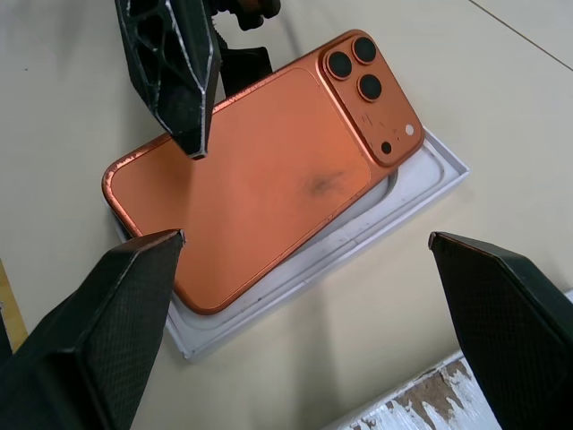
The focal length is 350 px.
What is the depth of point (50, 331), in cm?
5.6
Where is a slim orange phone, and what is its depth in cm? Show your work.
Pixel: (301, 143)
Edge pixels: (227, 100), (310, 237)
Size in the image = sqrt((310 - 227)^2 + (237 - 100)^2) = 160 px
Real size: about 7.6 cm
Distance = focal length * real size / size in the image = 350 * 7.6 / 160 = 16.6 cm
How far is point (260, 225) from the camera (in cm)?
16.5
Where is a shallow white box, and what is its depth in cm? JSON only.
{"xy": [432, 170], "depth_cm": 20.4}
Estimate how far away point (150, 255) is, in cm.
7.8
